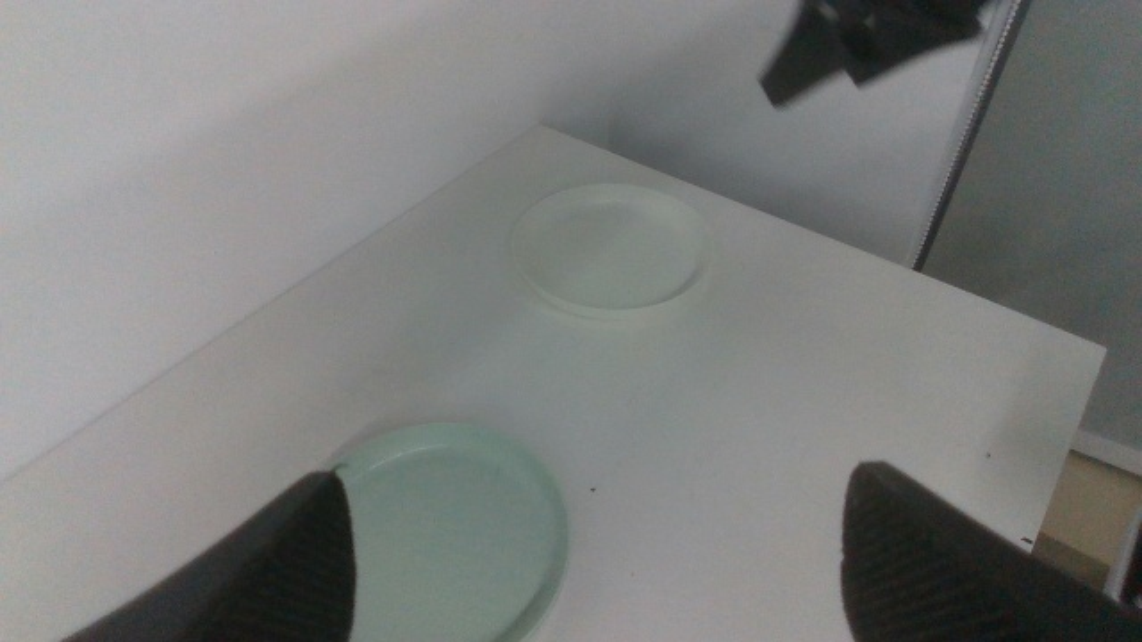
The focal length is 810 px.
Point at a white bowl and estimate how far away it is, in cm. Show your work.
Location: (607, 250)
Edge pixels: (511, 247), (705, 247)
Size in pixels = 705 - 511 = 194 px
Real size ≈ 18.6 cm
Depth = focal length * real size / size in pixels = 810 * 18.6 / 194 = 77.7 cm
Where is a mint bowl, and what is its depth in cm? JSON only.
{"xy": [446, 553], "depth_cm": 56.8}
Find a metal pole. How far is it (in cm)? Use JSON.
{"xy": [973, 123], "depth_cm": 79.8}
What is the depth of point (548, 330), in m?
0.714
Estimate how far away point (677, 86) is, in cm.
95.8
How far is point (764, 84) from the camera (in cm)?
43.0
